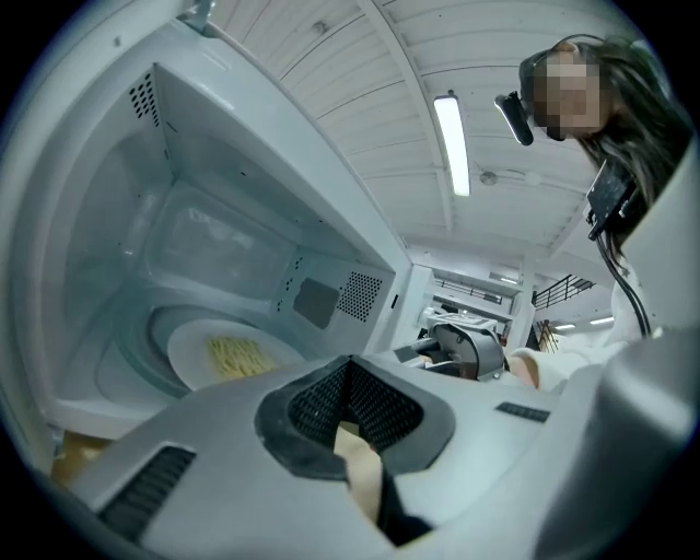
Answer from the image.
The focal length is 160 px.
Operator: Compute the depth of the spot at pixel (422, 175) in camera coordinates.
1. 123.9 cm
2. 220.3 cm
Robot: 2. 220.3 cm
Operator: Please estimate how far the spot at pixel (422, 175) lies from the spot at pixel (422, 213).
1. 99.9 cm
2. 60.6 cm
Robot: 1. 99.9 cm
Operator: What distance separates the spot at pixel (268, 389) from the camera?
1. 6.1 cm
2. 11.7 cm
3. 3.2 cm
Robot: 1. 6.1 cm
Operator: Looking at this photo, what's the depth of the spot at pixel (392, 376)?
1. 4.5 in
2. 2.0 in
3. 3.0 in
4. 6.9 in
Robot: 3. 3.0 in
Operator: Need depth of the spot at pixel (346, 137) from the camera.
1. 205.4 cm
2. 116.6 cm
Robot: 1. 205.4 cm
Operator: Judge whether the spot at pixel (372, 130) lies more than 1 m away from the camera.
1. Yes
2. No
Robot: 1. Yes
